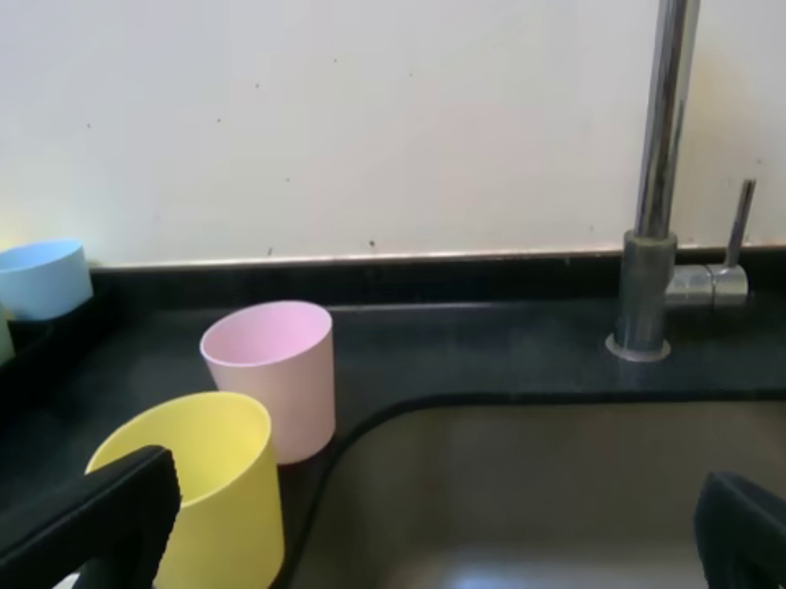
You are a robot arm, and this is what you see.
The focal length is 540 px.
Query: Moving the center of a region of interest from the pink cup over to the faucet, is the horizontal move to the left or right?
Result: right
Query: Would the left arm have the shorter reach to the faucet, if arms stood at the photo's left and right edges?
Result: no
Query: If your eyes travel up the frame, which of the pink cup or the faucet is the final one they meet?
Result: the faucet
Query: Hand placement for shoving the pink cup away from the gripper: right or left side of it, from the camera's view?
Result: right
